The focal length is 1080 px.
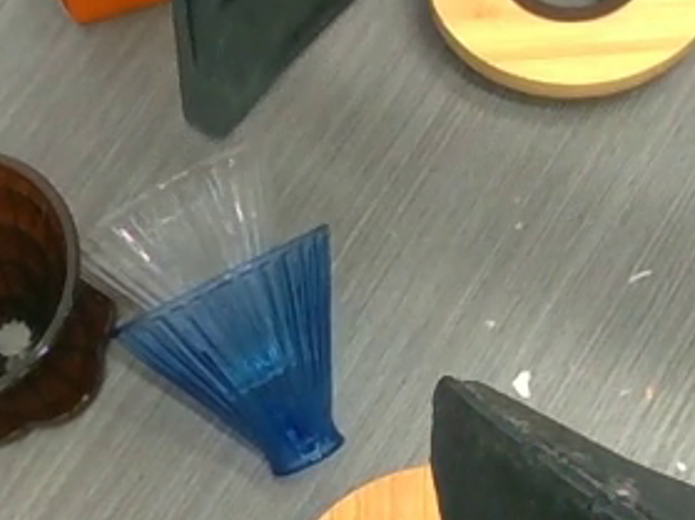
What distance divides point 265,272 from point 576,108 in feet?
0.566

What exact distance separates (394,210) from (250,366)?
106 millimetres

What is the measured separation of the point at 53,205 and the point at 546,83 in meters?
0.211

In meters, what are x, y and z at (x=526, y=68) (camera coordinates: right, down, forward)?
(0.072, -0.080, 0.472)

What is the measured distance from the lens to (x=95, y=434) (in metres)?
0.446

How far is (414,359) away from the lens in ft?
1.485

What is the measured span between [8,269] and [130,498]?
11.1 cm

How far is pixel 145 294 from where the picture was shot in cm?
45.6

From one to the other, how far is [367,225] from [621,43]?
4.98 inches

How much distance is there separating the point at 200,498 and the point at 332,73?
20.3 centimetres

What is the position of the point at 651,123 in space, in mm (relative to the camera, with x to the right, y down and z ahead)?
(124, -58, 488)

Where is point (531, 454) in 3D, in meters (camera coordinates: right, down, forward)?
(0.019, 0.020, 0.119)

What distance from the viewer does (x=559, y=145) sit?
19.14 inches

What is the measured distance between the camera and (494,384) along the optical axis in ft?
1.470

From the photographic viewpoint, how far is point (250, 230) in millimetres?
475

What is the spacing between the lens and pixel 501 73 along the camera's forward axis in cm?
47.4

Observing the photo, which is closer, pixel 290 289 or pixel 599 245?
pixel 290 289

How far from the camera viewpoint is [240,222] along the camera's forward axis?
1.563ft

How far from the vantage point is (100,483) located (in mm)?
438

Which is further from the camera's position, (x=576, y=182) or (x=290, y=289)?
(x=576, y=182)
